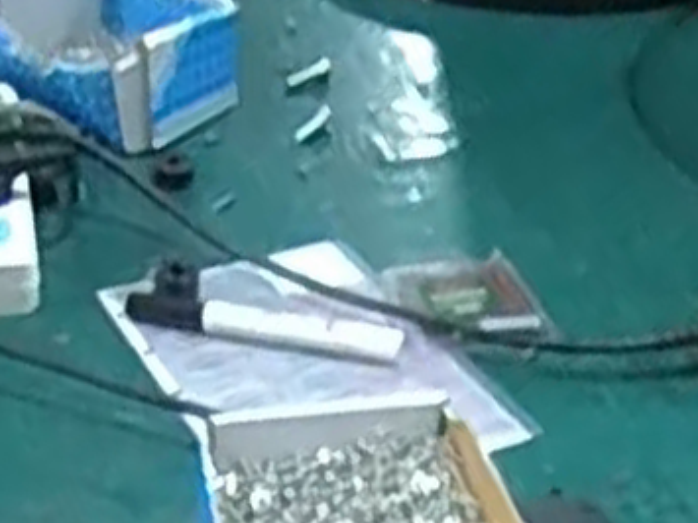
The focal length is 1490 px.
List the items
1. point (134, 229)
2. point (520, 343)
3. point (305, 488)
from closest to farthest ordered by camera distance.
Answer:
1. point (305, 488)
2. point (520, 343)
3. point (134, 229)

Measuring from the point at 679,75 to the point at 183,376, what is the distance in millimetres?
487

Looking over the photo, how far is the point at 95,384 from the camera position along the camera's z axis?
73.2 cm

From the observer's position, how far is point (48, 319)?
0.800 metres

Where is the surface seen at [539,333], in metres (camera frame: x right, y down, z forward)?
(0.099, 0.038, 0.793)

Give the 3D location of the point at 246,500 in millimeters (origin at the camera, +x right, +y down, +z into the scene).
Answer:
(-40, 93, 578)

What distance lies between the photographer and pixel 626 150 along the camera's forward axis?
1008 millimetres

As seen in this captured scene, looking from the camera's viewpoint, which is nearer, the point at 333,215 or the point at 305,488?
the point at 305,488

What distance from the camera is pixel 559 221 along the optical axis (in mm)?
925

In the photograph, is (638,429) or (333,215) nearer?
(638,429)

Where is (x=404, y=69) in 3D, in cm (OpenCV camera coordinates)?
(4.0, -14.2, 112.5)

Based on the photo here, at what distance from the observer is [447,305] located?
81.1 cm

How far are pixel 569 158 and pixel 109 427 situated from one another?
42.5 centimetres

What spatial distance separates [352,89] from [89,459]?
46.8 cm

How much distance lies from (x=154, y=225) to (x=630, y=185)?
11.81 inches

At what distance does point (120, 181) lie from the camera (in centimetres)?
93.0

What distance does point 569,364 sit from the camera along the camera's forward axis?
0.761 meters

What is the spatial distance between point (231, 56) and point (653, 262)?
32.8 centimetres

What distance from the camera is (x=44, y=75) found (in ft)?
3.143

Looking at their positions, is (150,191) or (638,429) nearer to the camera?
(638,429)

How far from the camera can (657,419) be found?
735 mm

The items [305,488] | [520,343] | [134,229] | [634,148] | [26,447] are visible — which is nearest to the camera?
[305,488]
